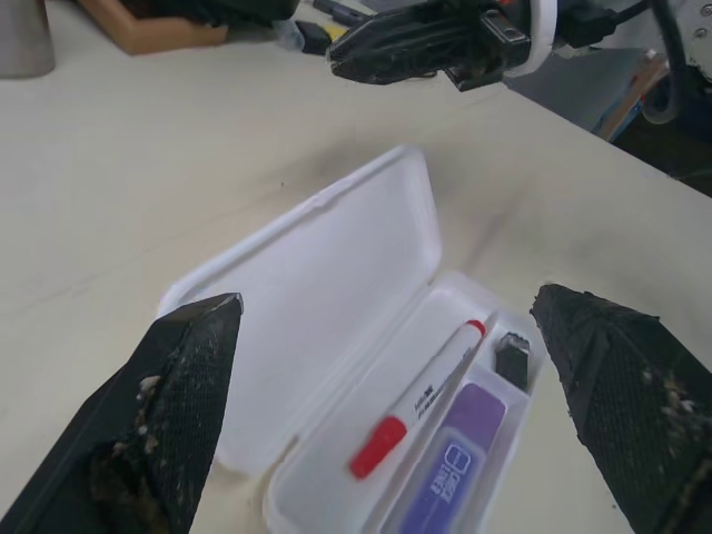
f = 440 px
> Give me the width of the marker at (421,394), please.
Approx. 1.5 cm.
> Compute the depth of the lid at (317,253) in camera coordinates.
Approx. 21.0 cm.
